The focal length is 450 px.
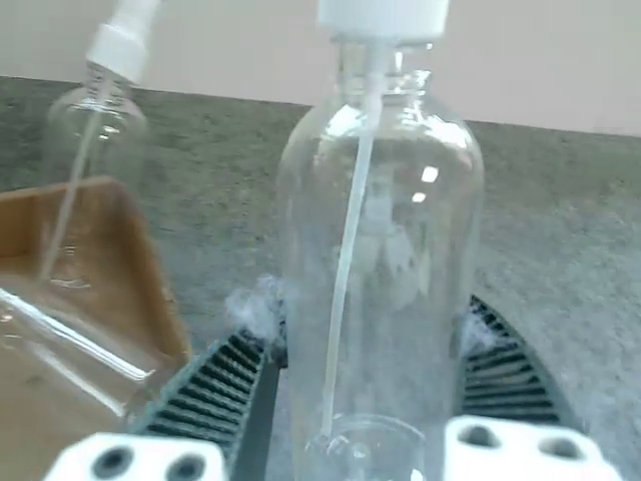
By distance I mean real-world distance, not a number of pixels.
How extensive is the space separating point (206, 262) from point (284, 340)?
168 mm

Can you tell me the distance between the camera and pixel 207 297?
252mm

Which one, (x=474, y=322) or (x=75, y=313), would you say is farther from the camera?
(x=75, y=313)

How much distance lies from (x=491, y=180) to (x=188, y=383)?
1.089 ft

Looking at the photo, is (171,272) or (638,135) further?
(638,135)

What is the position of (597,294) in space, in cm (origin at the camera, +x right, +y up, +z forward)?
(19.0, -3.6, 31.1)

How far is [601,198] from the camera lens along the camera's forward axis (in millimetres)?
385

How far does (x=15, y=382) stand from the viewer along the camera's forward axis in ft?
0.662

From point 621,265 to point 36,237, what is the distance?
15.19 inches

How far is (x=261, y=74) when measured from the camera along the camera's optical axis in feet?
1.183

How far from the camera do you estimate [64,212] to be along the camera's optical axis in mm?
230

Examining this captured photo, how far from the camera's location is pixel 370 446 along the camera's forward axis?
107 millimetres

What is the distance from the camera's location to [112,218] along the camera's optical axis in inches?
10.00

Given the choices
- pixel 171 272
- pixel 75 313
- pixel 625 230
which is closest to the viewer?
pixel 75 313

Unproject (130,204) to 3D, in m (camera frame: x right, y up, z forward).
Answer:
(-0.101, 0.019, 0.241)

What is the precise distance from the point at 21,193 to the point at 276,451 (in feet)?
0.580

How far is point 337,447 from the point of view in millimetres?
110

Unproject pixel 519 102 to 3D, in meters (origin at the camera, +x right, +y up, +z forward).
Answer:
(0.183, 0.127, 0.418)

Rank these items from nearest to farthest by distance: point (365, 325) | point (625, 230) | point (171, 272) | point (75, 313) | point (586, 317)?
point (365, 325) → point (75, 313) → point (171, 272) → point (586, 317) → point (625, 230)

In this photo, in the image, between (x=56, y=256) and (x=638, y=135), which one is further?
(x=638, y=135)

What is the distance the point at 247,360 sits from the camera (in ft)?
0.344

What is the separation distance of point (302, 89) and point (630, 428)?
0.322 meters

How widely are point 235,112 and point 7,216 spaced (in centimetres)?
18.7
